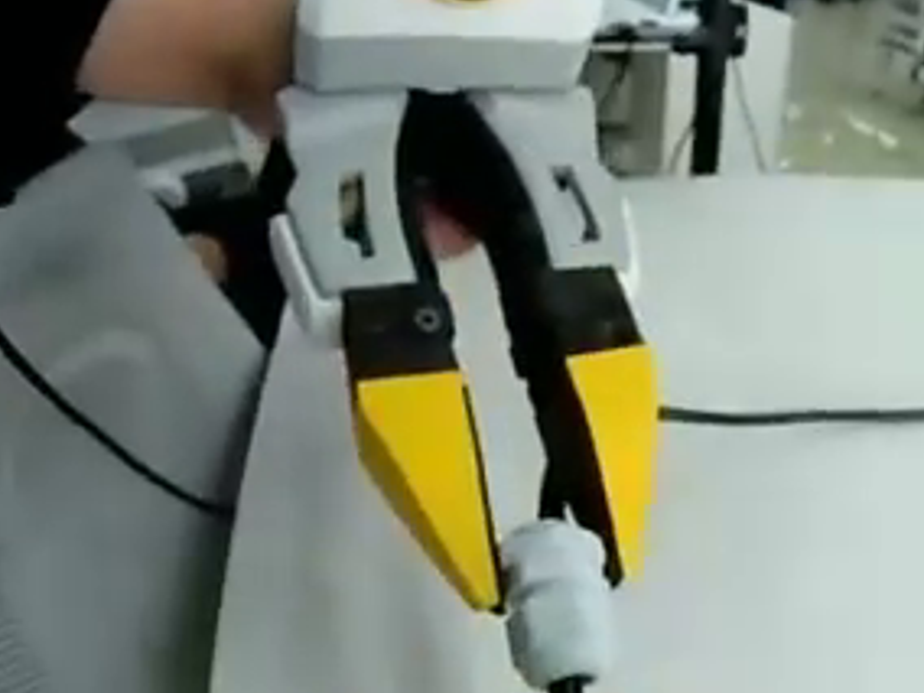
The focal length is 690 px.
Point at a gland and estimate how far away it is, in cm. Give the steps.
Position in the image: (554, 603)
Endpoints: (504, 607), (608, 602)
Apparent span = sqrt((608 - 504)^2 + (607 - 602)^2) = 104 px
Physical span: about 2.0 cm
Depth = focal length * physical span / apparent span = 690 * 2.0 / 104 = 13.3 cm
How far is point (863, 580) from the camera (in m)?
0.260
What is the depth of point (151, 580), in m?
0.244
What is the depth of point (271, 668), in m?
0.228
